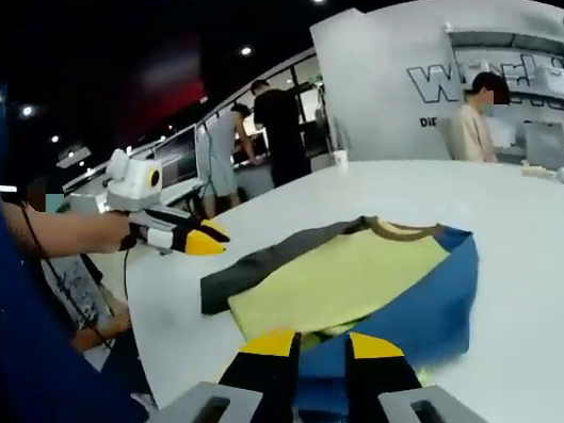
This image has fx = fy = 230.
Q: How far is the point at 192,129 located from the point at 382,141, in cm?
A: 236 centimeters
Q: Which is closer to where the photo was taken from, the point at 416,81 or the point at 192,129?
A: the point at 192,129
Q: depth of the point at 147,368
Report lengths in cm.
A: 21 centimeters
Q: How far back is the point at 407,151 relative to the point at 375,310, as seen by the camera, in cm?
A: 219 centimeters
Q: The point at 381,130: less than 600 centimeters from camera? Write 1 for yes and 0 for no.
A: 1
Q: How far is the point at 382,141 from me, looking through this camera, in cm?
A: 251 centimeters
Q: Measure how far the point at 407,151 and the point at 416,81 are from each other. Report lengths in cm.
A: 91 centimeters
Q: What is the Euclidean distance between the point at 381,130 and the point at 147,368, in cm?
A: 291 centimeters
